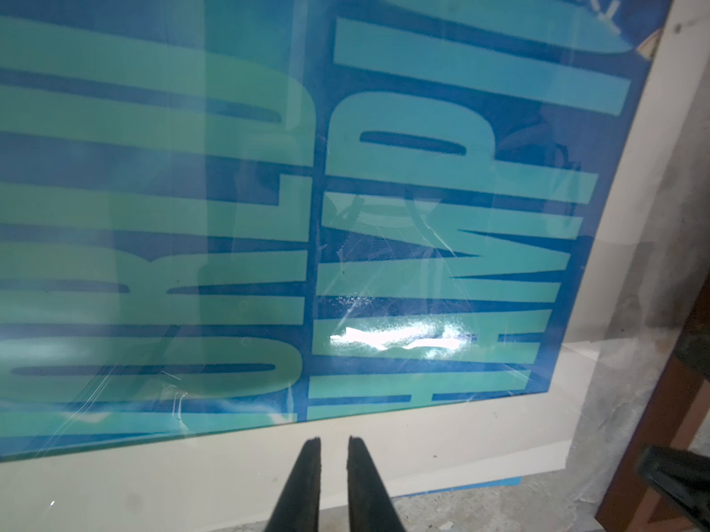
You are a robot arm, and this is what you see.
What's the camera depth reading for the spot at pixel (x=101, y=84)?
approx. 7.5 cm

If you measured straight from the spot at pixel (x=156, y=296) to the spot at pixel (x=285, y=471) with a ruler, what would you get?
approx. 9.0 cm

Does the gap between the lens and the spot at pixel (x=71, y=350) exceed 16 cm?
no

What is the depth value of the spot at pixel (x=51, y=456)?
approx. 9.9 cm

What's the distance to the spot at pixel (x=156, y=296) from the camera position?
approx. 9.3 cm

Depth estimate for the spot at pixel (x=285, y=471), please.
approx. 12.7 cm

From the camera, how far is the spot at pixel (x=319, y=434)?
approx. 12.5 cm

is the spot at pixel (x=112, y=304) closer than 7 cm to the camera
no

